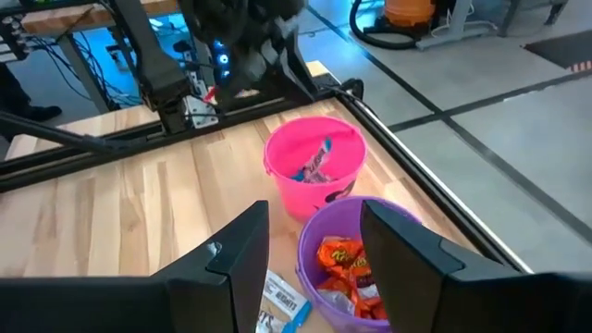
The gap between the jaw tips and the purple bucket located at (x=334, y=221) is about 27.5 centimeters.
The sideways correction needed to align the end effector with the pink bucket located at (x=297, y=139) is 0.6 centimeters left.
The distance from the camera to the pink bucket located at (x=297, y=139) is 49.7 centimeters.
